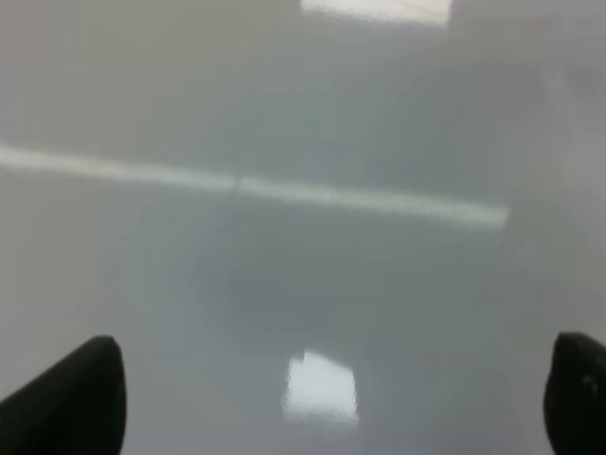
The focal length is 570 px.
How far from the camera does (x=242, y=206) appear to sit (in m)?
0.954

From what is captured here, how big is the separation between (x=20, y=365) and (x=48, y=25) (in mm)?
587

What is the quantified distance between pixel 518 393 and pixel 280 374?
35.2cm

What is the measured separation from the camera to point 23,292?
96.5 centimetres

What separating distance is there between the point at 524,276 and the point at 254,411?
465mm

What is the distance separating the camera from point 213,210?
0.958 meters

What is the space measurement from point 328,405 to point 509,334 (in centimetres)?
29.6

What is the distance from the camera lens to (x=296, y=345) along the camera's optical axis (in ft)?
2.971

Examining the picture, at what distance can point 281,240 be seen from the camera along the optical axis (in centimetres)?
93.7

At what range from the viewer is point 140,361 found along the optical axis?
2.977 ft

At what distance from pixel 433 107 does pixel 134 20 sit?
1.781ft

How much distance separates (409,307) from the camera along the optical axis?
898 mm

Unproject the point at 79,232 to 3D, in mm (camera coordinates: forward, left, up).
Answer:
(974, 374, -14)

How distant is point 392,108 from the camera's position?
95.8cm

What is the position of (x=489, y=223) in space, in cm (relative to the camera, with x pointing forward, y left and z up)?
(90.9, -29.4, 0.2)

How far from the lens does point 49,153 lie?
1.002 m

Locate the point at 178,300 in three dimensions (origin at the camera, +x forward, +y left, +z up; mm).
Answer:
(936, 200, -123)

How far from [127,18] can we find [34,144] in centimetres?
27.4
